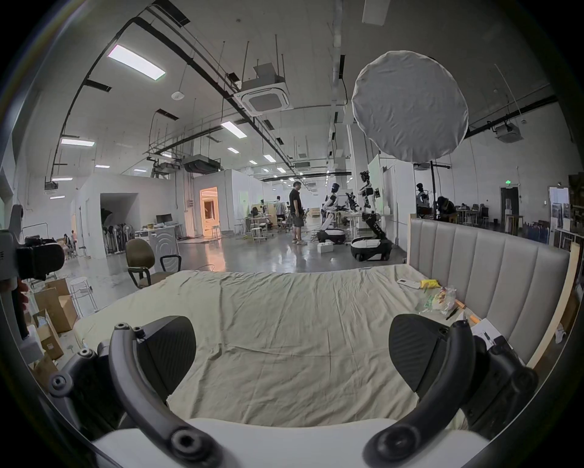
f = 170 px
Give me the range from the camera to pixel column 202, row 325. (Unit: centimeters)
Approx. 62.3 centimeters
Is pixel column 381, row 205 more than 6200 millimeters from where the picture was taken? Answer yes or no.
No
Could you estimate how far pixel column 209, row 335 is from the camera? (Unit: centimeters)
Approx. 55.9 centimeters
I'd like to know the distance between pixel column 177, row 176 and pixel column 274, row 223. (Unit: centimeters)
Approx. 532.6 centimeters
